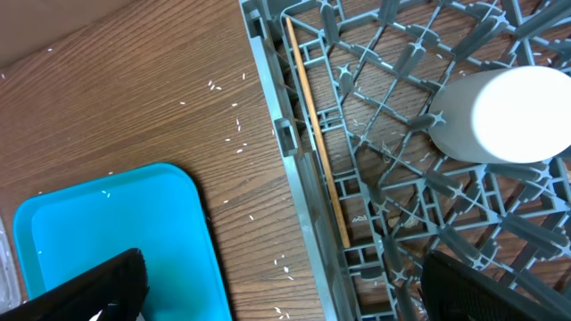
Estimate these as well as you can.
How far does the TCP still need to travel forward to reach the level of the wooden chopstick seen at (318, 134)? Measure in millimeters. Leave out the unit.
205

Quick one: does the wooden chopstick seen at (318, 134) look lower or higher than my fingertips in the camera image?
higher

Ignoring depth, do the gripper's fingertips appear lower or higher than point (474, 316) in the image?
higher

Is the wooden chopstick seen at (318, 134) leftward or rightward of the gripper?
right

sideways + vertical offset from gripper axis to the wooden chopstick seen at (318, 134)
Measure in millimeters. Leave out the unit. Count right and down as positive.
[34, 27]

